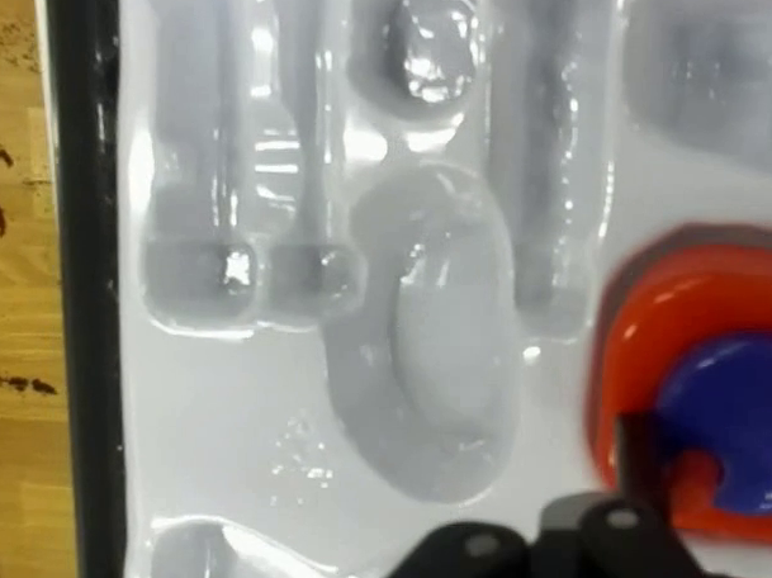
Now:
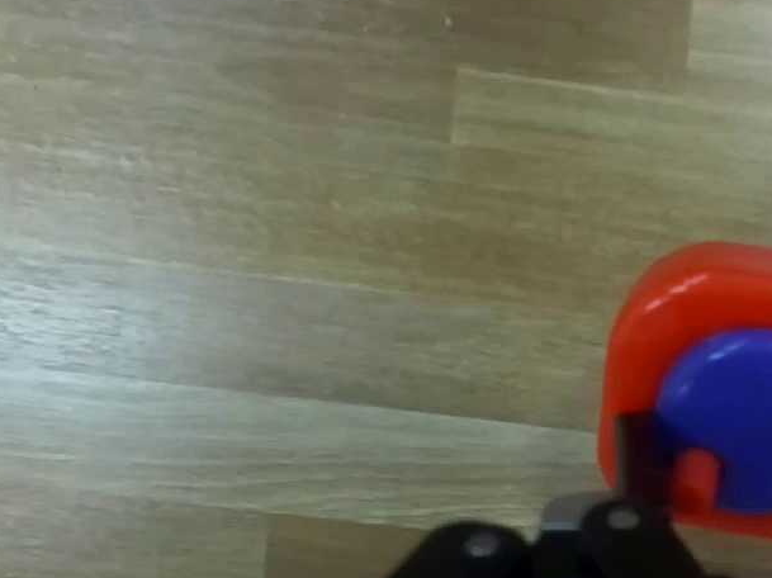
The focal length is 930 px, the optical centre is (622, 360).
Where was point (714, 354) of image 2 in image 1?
moved
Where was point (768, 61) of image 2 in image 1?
out of view
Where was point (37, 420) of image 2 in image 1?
out of view
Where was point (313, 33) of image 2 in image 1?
out of view
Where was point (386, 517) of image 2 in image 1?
out of view
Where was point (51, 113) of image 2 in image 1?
out of view
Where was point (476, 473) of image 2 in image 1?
out of view
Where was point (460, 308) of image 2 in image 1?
out of view
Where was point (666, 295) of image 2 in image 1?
moved
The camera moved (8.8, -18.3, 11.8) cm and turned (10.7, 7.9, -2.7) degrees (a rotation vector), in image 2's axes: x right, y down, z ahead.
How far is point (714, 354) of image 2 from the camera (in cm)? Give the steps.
Match in image 1: it moved, so can't triangulate
Depth ≈ 16.0 cm
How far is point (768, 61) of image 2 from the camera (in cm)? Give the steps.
Match in image 1: out of view, so can't triangulate
Depth ≈ 21.5 cm
